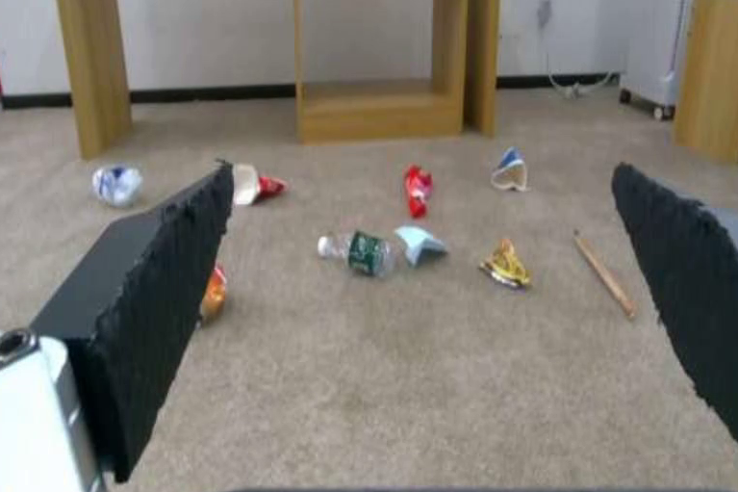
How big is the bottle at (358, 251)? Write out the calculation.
Actual span ≈ 16.6 cm
Endpoints: (320, 237), (394, 264)
Apparent span = sqrt((394 - 320)^2 + (264 - 237)^2) = 79 px
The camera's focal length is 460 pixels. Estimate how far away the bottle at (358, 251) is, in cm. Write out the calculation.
Depth = focal length * actual span / apparent span = 460 * 16.6 / 79 = 96.7 cm
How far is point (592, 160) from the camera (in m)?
1.479
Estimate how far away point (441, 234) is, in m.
1.070
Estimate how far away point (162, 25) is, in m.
2.007
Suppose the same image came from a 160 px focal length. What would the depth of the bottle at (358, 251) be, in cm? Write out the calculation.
Depth = focal length * actual span / apparent span = 160 * 16.6 / 79 = 33.6 cm
